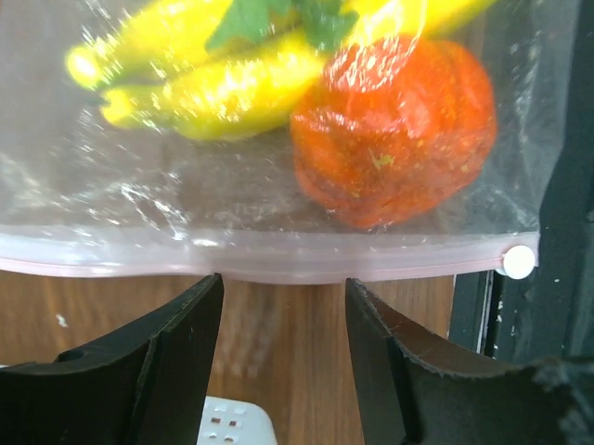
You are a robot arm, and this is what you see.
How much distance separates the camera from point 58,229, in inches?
7.6 in
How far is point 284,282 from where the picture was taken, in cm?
19.7 cm
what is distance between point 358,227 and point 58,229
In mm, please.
161 mm
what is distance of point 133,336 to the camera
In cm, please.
8.5 cm
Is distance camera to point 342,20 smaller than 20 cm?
Yes
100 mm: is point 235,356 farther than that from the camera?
Yes
